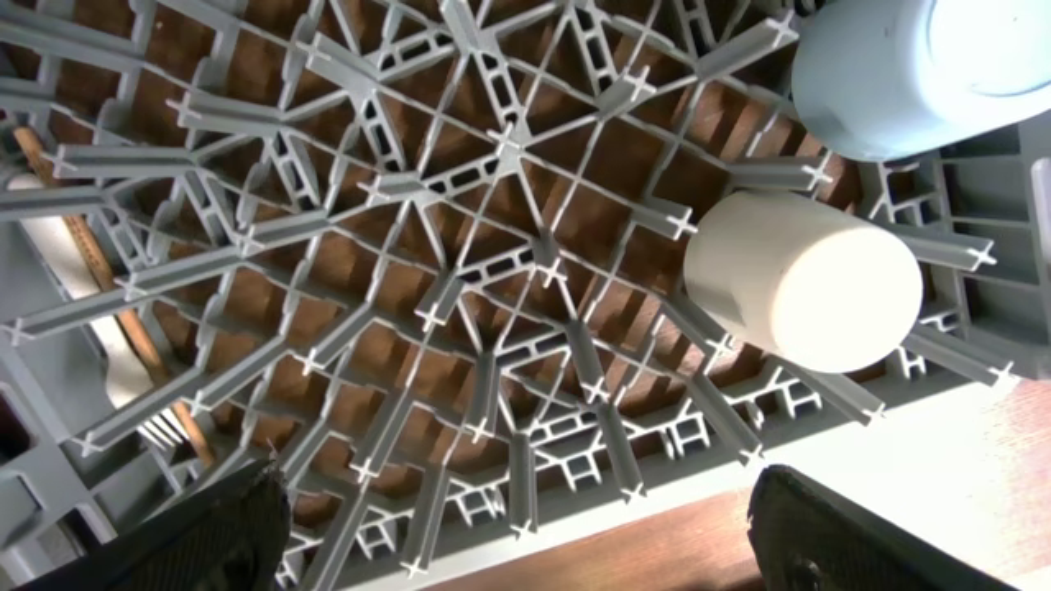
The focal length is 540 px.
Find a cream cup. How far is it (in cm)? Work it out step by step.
Location: (803, 281)
Edge pixels: (772, 353), (832, 209)
Span in the image = sqrt((832 - 772)^2 + (353 - 209)^2) = 156 px
Physical span ≈ 6.0 cm
Distance from the camera = focal length * physical span / span in the image = 540 * 6.0 / 156 = 20.8 cm
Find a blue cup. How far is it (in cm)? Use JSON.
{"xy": [920, 66], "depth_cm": 15.8}
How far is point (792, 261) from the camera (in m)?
0.19
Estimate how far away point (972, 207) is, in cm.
27.0
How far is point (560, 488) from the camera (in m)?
0.32
